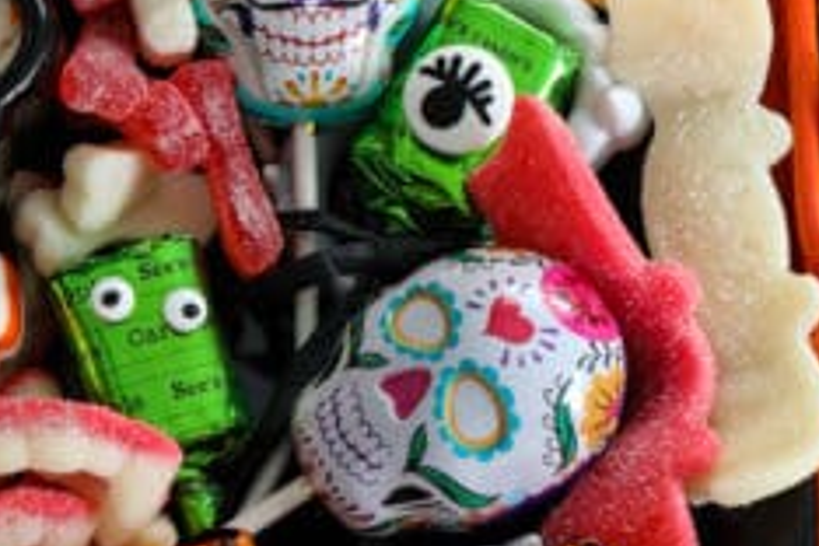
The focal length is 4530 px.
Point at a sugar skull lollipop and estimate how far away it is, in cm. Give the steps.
Pixel: (460, 397)
Edge pixels: (239, 523), (607, 309)
Apparent size = √((607 − 239)² + (523 − 309)²) = 426 px
Physical size ≈ 6.2 cm
Distance from the camera = focal length × physical size ÷ apparent size = 4530 × 6.2 ÷ 426 = 65.9 cm
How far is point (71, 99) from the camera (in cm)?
67.3
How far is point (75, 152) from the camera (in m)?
0.676
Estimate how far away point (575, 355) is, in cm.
65.5
